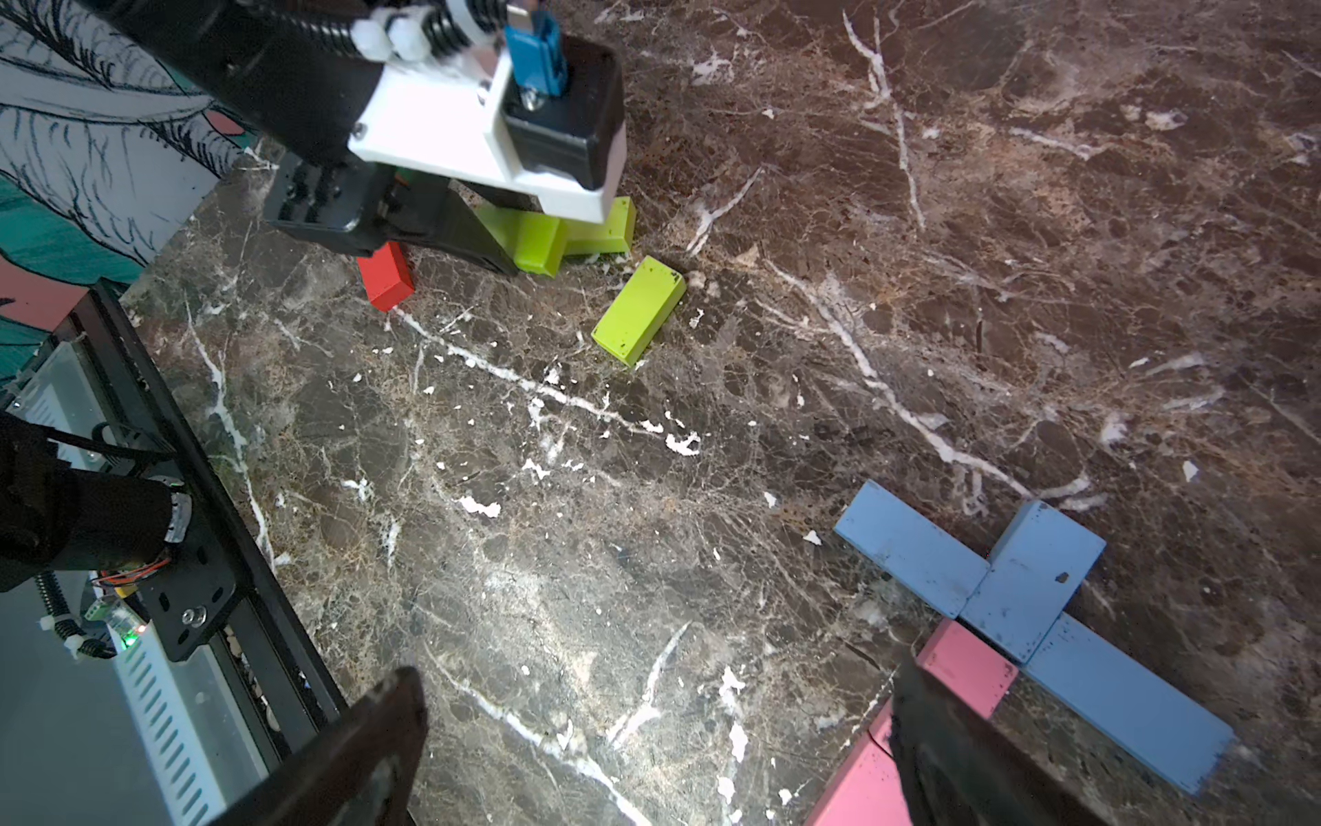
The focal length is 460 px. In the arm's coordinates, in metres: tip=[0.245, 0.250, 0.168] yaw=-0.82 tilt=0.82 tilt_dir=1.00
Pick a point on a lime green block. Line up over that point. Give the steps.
Lime green block: at (653, 290)
Where the gripper would land: (734, 632)
Gap right in the picture ≈ -0.037 m
Gap up in the picture ≈ 0.181 m
Picture right, in the arm's axes = (cos(yaw), sin(yaw)) = (cos(-0.82), sin(-0.82)) = (0.682, -0.731)
Picture up, in the arm's axes = (-sin(yaw), cos(yaw)) = (0.731, 0.682)
Move = gap right * picture right + gap up * picture up = -0.037 * (0.682, -0.731) + 0.181 * (0.731, 0.682) = (0.107, 0.150) m
New position = tip + move = (0.245, 0.250) + (0.107, 0.150) = (0.352, 0.400) m
Distance to move = sqrt(0.107^2 + 0.150^2) = 0.184 m
Lined up already (within 0.02 m)? 0.184 >= 0.02, so no
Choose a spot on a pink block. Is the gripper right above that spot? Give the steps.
Pink block: at (864, 796)
Where the gripper would land: (734, 632)
Gap right in the picture ≈ 0.054 m
Gap up in the picture ≈ -0.058 m
Picture right, in the arm's axes = (cos(yaw), sin(yaw)) = (cos(-0.82), sin(-0.82)) = (0.682, -0.731)
Picture up, in the arm's axes = (-sin(yaw), cos(yaw)) = (0.731, 0.682)
Move = gap right * picture right + gap up * picture up = 0.054 * (0.682, -0.731) + (-0.058) * (0.731, 0.682) = (-0.006, -0.079) m
New position = tip + move = (0.245, 0.250) + (-0.006, -0.079) = (0.239, 0.171) m
Distance to move = sqrt((-0.006)^2 + (-0.079)^2) = 0.079 m
Lined up (within 0.02 m)? 0.079 >= 0.02, so no
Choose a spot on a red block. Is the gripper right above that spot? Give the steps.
Red block: at (387, 277)
Where the gripper would land: (734, 632)
Gap right in the picture ≈ -0.248 m
Gap up in the picture ≈ 0.227 m
Picture right, in the arm's axes = (cos(yaw), sin(yaw)) = (cos(-0.82), sin(-0.82)) = (0.682, -0.731)
Picture up, in the arm's axes = (-sin(yaw), cos(yaw)) = (0.731, 0.682)
Move = gap right * picture right + gap up * picture up = -0.248 * (0.682, -0.731) + 0.227 * (0.731, 0.682) = (-0.003, 0.336) m
New position = tip + move = (0.245, 0.250) + (-0.003, 0.336) = (0.242, 0.586) m
Distance to move = sqrt((-0.003)^2 + 0.336^2) = 0.336 m
Lined up (within 0.02 m)? 0.336 >= 0.02, so no
